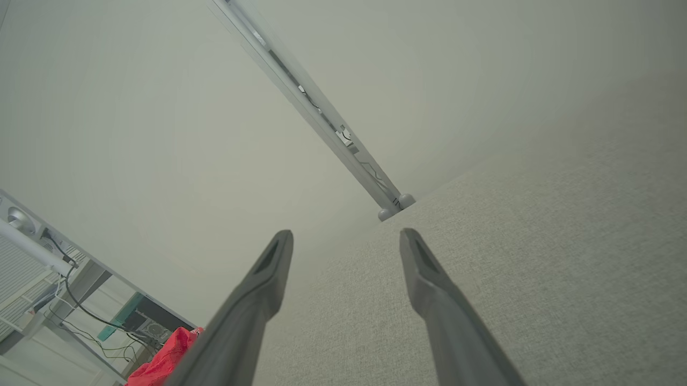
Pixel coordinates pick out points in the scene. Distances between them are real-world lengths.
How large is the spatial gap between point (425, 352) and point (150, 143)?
84.2cm

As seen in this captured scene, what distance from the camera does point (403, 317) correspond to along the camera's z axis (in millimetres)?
259

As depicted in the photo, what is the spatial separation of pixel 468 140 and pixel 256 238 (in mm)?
688

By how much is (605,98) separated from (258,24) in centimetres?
63.8

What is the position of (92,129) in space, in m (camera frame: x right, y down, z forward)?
(-0.711, -0.181, 0.723)

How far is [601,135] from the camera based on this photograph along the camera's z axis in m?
0.275

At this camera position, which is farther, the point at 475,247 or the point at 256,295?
the point at 475,247

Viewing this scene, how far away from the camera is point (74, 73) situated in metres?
0.649

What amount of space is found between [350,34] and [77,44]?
673mm

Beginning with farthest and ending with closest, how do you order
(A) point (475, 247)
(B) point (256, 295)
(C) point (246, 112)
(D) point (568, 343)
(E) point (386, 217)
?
1. (E) point (386, 217)
2. (C) point (246, 112)
3. (A) point (475, 247)
4. (D) point (568, 343)
5. (B) point (256, 295)

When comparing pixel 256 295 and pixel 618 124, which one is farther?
pixel 618 124

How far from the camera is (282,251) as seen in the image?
0.303 feet

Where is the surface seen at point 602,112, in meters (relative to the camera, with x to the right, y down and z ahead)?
(0.313, -0.097, 0.307)

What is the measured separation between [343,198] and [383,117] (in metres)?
0.253

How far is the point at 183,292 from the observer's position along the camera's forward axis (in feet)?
3.306

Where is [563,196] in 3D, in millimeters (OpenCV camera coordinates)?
(209, 3, 246)

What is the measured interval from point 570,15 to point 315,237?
32.14 inches

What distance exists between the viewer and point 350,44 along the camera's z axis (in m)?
0.591

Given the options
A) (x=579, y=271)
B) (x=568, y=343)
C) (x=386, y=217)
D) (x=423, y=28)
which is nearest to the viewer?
(x=568, y=343)

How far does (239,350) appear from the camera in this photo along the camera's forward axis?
6.1 centimetres

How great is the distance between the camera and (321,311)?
358 mm

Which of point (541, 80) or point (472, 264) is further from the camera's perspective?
point (541, 80)

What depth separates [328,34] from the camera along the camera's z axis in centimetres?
58.5
